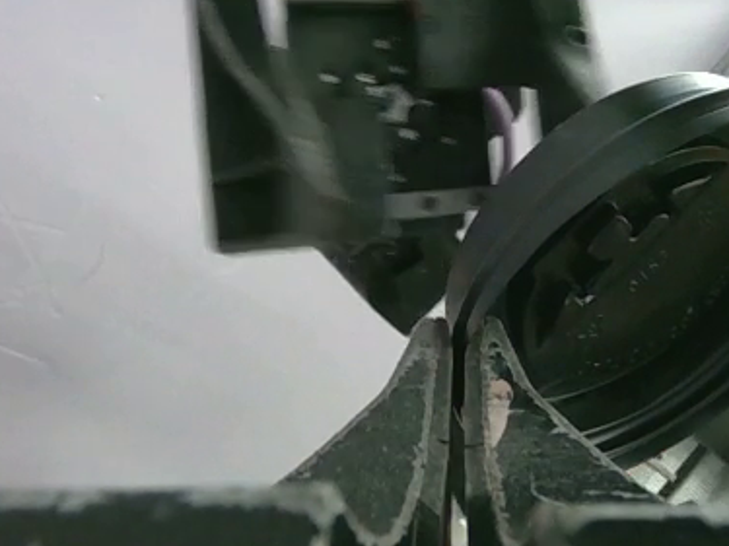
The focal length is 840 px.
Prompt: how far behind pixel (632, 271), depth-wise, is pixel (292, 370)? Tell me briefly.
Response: About 73.2cm.

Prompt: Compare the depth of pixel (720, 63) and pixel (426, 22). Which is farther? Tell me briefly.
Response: Looks like pixel (720, 63).

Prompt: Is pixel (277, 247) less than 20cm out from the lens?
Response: no

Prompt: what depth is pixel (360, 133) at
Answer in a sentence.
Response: It's roughly 29.2cm from the lens.

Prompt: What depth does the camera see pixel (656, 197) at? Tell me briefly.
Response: Close to 14.9cm.

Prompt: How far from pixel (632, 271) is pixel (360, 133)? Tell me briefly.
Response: Around 15.0cm, point to point.

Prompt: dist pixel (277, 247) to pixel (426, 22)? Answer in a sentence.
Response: My estimate is 10.8cm.

